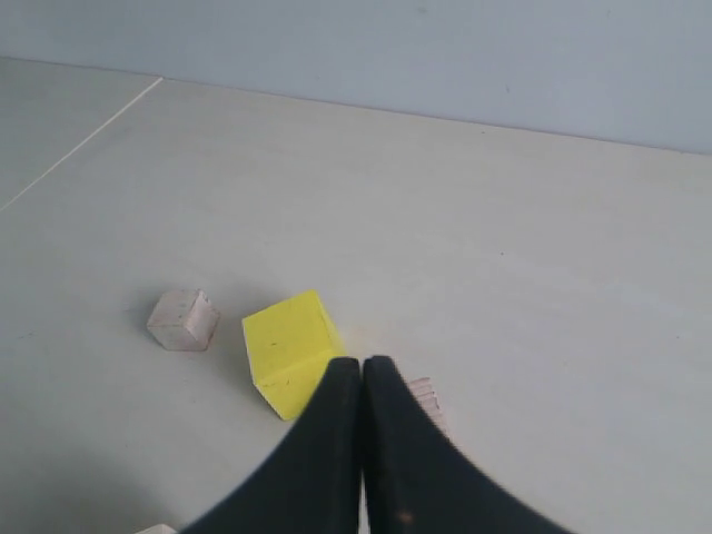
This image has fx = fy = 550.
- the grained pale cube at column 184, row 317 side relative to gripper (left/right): Left
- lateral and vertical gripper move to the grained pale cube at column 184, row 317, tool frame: Left by 14 cm, down by 15 cm
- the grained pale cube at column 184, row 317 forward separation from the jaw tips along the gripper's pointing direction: 32 cm
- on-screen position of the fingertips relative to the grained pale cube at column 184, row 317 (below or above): Below
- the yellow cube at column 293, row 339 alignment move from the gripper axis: Left by 4 cm, down by 13 cm
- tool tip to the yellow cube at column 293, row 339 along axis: 24 cm
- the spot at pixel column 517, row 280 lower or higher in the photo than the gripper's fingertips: Higher
